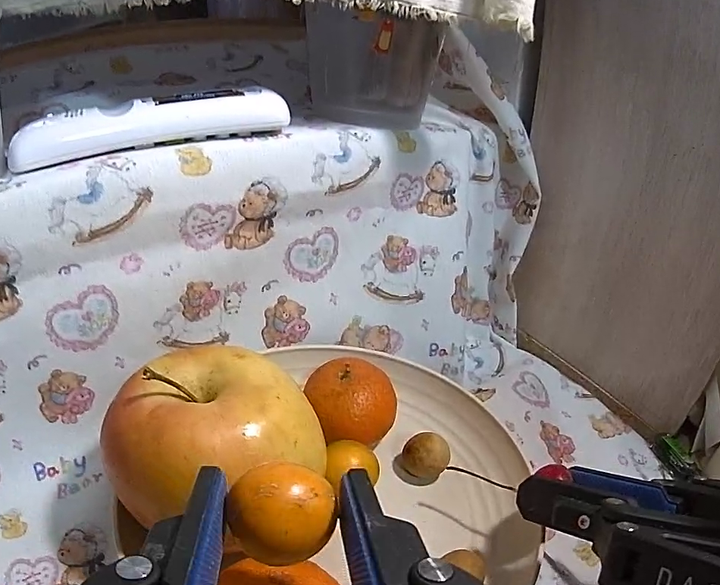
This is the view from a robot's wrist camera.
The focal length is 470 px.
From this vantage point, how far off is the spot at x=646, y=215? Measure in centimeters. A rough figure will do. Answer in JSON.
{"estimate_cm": 28}
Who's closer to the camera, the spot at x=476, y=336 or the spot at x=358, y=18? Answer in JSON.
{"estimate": "spot at x=358, y=18"}
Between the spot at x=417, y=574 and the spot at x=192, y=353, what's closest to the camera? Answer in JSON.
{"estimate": "spot at x=417, y=574"}
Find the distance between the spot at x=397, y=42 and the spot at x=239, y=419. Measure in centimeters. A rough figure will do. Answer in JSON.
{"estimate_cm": 22}
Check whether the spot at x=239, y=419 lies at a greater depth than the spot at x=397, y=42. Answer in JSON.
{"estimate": false}
